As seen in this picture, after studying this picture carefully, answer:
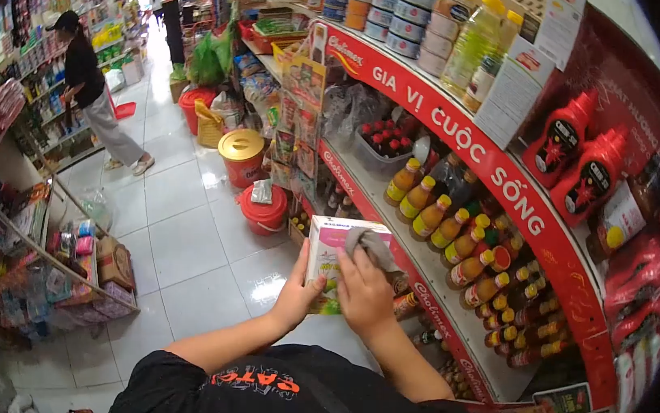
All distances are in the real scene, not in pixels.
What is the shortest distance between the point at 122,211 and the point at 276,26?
70.18 inches

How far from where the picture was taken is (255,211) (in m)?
1.404

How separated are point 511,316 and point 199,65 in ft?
8.733

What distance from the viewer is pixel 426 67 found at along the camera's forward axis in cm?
41.0

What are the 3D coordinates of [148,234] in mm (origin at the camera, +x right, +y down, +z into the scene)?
(-1282, 206, 1421)

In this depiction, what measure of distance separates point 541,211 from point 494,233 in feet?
0.908

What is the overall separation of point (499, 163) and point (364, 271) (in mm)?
265

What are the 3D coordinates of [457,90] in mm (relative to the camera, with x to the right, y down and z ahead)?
(239, -210, 381)

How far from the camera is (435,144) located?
621 mm

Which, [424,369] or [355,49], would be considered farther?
[355,49]

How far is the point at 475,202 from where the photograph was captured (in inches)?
23.23

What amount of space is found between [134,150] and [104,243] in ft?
3.575

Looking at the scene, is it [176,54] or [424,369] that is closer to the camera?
[424,369]

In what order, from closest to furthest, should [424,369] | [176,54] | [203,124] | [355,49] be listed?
[424,369]
[355,49]
[203,124]
[176,54]

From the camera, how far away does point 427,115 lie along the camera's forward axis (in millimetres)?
411

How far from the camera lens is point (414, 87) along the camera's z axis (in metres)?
0.409

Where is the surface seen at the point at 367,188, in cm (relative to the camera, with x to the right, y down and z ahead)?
(10.9, -5.3, 71.5)

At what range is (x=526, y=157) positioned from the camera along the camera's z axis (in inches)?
11.69

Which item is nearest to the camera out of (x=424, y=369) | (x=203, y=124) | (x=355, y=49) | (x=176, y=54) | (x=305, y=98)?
(x=424, y=369)

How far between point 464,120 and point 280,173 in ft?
2.708

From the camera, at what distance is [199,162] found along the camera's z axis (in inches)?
74.74

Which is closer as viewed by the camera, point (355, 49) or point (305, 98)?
point (355, 49)

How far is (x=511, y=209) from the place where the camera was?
31.9 cm
